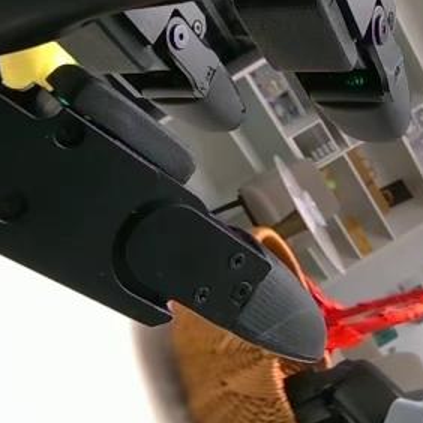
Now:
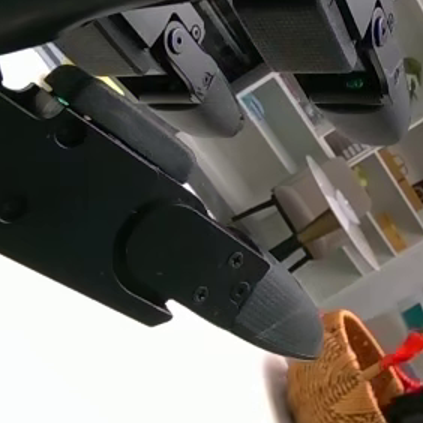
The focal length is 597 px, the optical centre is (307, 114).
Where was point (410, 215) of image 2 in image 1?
[377, 218]
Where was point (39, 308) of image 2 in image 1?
out of view
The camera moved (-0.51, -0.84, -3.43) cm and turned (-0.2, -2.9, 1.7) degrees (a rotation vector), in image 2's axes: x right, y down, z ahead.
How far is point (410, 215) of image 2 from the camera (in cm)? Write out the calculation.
Same point in image 1: (377, 218)
Lens distortion: small
Without the rotation = (377, 218) rotated by (0.2, 2.9, -1.7) degrees = (411, 214)
Parallax in x = 411 − 410 = 1 px, too small to triangulate
Estimated depth ≈ 429.6 cm
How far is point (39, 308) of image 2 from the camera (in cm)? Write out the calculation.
Same point in image 1: out of view, so can't triangulate
Estimated depth ≈ 31.8 cm
